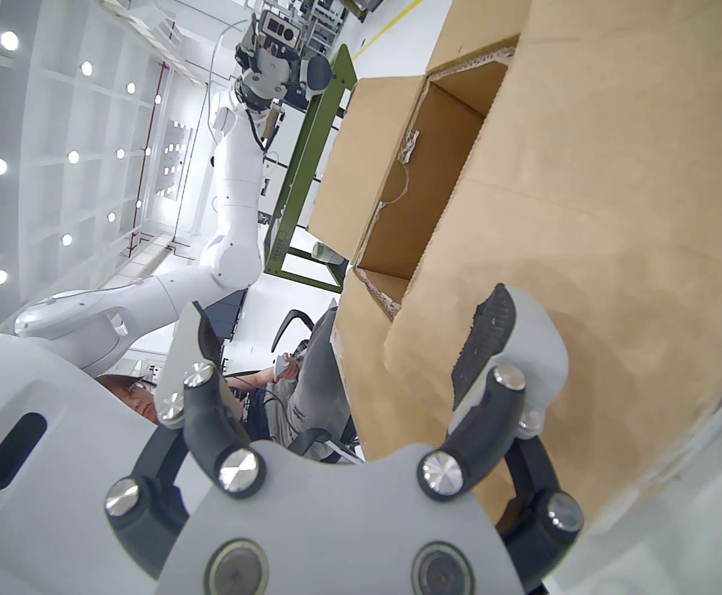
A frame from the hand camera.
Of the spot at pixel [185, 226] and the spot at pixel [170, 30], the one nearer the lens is the spot at pixel [170, 30].
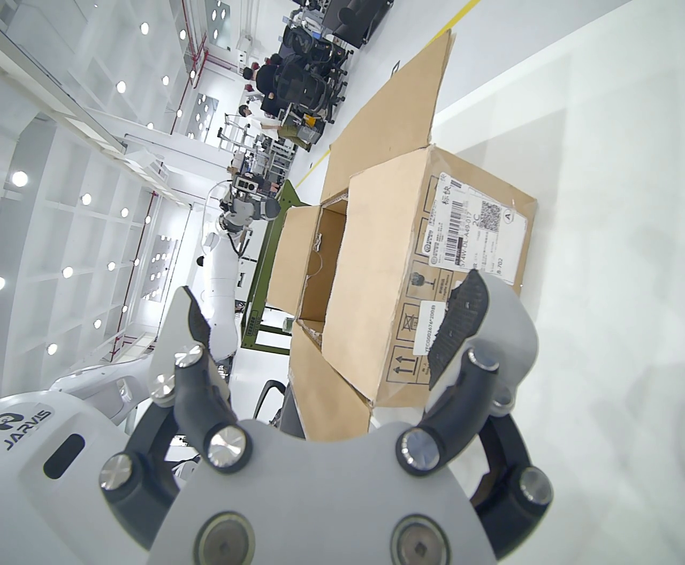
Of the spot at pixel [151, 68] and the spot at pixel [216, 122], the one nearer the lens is the spot at pixel [151, 68].
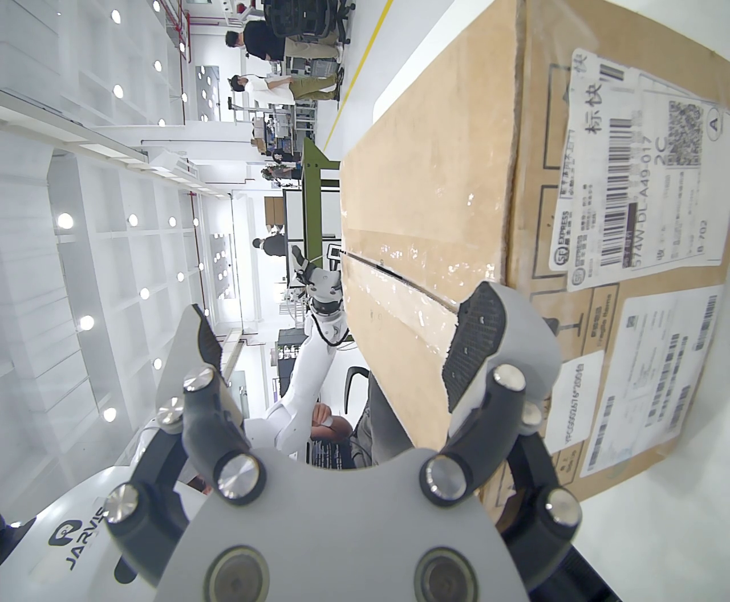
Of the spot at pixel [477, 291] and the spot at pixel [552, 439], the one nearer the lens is the spot at pixel [477, 291].
